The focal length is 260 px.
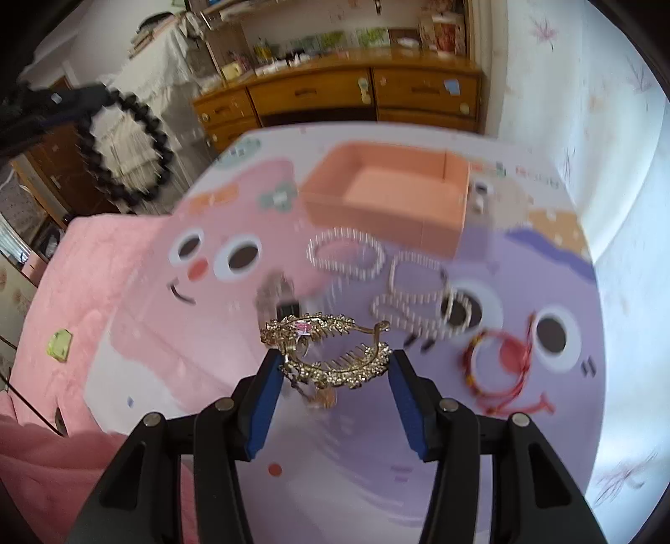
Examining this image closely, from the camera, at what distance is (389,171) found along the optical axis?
1.053 ft

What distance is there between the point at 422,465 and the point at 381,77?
91.1 cm

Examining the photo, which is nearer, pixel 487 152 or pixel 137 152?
pixel 487 152

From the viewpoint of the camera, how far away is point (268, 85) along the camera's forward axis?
0.71 m

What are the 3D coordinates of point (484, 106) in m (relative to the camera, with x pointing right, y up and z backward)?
(0.451, 0.556, -0.536)

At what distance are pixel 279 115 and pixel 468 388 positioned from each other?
3.481 feet

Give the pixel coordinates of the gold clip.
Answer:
(330, 356)

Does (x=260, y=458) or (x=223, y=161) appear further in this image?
(x=223, y=161)

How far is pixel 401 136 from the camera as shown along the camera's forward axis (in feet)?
1.24

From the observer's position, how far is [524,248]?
22.9 cm

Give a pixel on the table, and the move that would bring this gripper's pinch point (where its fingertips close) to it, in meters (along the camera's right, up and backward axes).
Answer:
[356,481], offset (0.015, -0.113, -0.029)

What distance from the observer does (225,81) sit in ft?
2.66

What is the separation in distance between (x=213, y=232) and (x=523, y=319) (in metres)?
0.39

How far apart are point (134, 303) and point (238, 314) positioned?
21.2cm

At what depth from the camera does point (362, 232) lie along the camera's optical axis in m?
0.27

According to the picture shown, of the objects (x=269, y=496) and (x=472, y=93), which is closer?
(x=269, y=496)

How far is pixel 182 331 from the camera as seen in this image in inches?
10.17

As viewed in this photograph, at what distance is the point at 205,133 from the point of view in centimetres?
104.6

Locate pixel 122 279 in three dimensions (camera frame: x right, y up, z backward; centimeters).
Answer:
(-60.0, 2.5, -53.7)
